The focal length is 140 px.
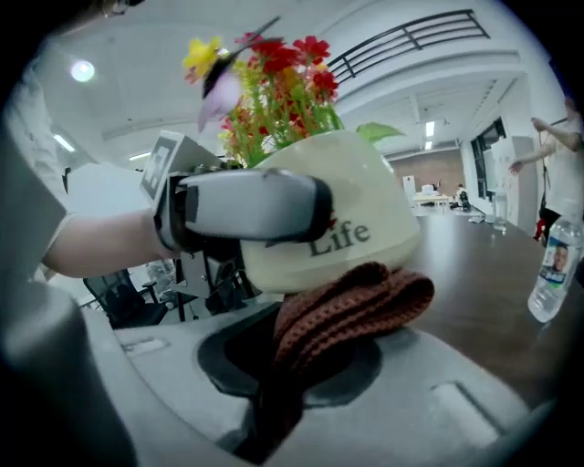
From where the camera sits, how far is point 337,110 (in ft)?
6.544

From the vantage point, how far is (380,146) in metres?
4.392

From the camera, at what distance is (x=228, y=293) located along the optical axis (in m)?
1.310

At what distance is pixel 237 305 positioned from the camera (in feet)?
4.526

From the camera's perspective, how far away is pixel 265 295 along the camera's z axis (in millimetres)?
1731

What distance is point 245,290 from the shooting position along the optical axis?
1.725 meters
